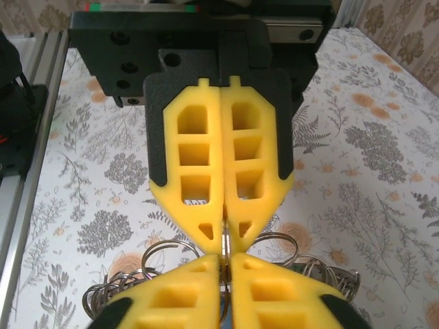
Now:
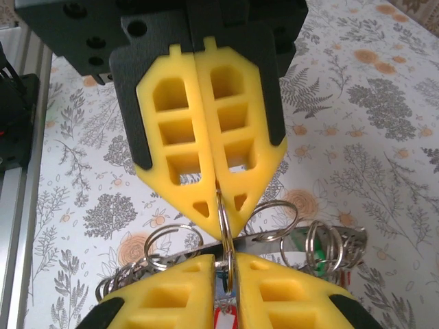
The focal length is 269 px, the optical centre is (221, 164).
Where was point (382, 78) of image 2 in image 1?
[377, 122]
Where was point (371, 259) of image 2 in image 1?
[360, 299]
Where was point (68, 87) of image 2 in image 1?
[75, 100]
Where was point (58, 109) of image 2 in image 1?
[64, 121]
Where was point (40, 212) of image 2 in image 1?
[34, 223]
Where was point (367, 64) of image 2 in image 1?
[363, 108]
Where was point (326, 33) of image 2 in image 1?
[327, 75]
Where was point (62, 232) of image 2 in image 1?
[54, 245]
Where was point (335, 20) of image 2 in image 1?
[335, 64]
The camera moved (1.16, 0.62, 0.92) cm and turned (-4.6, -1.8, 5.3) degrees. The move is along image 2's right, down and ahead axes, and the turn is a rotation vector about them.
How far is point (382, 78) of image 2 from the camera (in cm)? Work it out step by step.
Same point in image 1: (377, 122)
Lens distortion: small
Corrected for the turn = (377, 122) rotated by (4.6, 1.8, -5.3) degrees = (386, 83)
Shift in y = 83 - 78 = 5 px, too small to triangulate
Estimated depth: about 43.7 cm
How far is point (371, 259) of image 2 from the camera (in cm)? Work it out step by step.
Same point in image 1: (360, 299)
Lens distortion: small
Corrected for the turn = (360, 299) rotated by (4.6, 1.8, -5.3) degrees = (377, 262)
Shift in x = 377 - 371 = 6 px, too small to triangulate
Estimated depth: about 28.0 cm
